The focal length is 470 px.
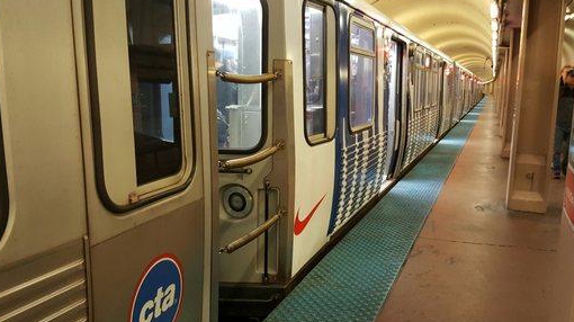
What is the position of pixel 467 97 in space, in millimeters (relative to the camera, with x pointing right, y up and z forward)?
(9306, 3278, 24170)

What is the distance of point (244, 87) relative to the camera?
303 cm

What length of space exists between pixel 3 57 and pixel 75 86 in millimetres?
225

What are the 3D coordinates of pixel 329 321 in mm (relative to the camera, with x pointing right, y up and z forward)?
(260, -987, 2908)

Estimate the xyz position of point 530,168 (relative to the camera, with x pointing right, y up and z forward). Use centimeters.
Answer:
(291, -9, 561)

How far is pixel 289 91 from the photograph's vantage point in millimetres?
2902

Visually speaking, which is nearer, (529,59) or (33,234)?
(33,234)

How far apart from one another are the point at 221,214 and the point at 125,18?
1799 millimetres

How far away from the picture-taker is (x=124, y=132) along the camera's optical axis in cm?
156

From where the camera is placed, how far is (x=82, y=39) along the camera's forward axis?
1376mm

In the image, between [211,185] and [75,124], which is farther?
[211,185]

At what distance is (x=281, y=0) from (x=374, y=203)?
345cm

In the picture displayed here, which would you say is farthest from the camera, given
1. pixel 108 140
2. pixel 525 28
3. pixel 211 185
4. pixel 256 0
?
pixel 525 28

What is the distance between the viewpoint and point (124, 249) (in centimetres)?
158

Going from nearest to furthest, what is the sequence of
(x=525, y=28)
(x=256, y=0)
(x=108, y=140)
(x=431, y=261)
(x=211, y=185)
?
1. (x=108, y=140)
2. (x=211, y=185)
3. (x=256, y=0)
4. (x=431, y=261)
5. (x=525, y=28)

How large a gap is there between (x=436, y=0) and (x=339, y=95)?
12939 millimetres

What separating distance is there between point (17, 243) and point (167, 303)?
78 cm

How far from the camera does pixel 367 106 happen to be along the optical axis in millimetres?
4736

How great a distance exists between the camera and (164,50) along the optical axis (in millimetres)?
1811

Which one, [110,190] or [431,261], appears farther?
[431,261]

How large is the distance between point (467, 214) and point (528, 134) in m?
1.22

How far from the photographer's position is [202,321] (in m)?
2.14

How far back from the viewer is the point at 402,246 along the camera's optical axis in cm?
434
